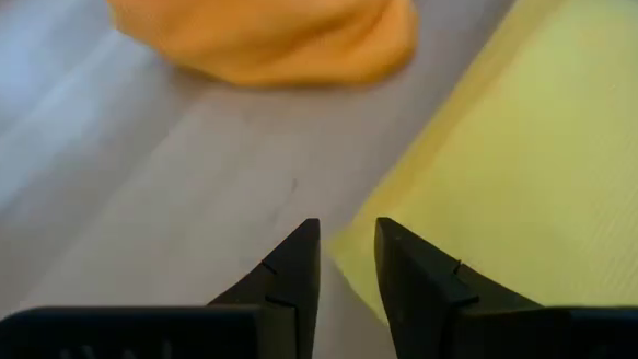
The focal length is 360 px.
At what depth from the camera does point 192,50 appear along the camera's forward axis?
0.169 m

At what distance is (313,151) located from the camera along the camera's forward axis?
0.522 feet

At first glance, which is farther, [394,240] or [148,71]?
[148,71]

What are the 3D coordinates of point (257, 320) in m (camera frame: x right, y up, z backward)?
(-0.006, -0.014, -0.036)

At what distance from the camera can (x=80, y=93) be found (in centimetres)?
19.7

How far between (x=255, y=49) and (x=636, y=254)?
16.8 centimetres

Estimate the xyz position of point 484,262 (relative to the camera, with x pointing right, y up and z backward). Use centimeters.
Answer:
(5.8, -2.9, -12.4)

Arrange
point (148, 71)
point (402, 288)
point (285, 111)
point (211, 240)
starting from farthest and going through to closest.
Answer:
point (148, 71) → point (285, 111) → point (211, 240) → point (402, 288)

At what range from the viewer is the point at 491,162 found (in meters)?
0.138

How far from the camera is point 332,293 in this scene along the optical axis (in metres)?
0.132

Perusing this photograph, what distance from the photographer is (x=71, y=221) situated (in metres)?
0.161

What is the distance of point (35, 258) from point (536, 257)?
0.205 meters

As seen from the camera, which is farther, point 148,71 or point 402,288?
point 148,71

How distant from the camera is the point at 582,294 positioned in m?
0.115

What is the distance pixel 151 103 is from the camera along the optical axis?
0.186m

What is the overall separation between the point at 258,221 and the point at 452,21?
13.8 centimetres

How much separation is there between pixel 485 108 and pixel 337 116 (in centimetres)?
6.3

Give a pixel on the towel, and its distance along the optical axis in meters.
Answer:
(344, 249), 0.138 meters
